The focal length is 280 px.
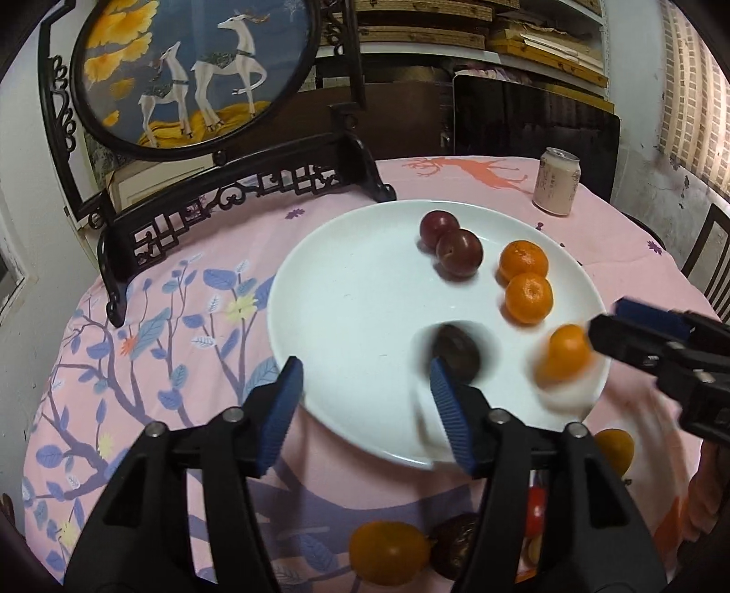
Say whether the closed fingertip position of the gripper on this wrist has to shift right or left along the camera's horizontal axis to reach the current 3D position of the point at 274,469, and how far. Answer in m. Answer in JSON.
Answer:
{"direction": "left", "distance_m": 0.051}

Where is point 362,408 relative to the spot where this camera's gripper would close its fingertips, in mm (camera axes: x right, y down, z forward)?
(-1, 32, 17)

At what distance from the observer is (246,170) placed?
0.298 meters

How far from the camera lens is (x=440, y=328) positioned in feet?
0.644

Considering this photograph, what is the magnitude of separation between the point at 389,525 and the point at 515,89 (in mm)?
1197

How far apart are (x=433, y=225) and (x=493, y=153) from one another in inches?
37.75

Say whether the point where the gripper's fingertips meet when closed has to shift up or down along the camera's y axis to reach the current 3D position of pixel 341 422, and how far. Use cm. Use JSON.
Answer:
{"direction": "down", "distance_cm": 2.8}

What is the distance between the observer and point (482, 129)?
86.8 cm

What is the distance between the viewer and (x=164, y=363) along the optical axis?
7.36 inches

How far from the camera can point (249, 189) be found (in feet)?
1.048

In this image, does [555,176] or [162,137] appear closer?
[162,137]

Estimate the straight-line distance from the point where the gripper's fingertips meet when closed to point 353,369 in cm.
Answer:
4.6

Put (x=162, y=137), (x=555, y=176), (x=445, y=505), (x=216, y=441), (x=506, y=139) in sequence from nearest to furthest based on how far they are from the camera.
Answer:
1. (x=216, y=441)
2. (x=445, y=505)
3. (x=162, y=137)
4. (x=555, y=176)
5. (x=506, y=139)

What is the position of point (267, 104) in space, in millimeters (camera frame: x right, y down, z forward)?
(-116, -221, 267)

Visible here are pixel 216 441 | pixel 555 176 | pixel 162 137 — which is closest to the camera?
pixel 216 441

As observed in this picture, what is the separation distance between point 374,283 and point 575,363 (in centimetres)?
16.5

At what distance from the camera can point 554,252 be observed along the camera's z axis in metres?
0.217

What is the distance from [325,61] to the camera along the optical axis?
31.51 inches

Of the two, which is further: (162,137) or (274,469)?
(162,137)

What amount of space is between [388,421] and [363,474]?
0.034 m

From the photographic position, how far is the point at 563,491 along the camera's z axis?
0.044 meters

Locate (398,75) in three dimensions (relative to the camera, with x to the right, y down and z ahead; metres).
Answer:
(0.135, -0.842, 0.860)

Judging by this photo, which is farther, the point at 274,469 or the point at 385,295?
the point at 385,295

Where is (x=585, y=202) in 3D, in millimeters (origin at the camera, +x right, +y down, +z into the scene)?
(383, -151, 358)

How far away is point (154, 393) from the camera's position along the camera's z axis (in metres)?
0.166

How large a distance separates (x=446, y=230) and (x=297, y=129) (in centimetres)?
90.9

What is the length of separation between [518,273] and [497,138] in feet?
3.223
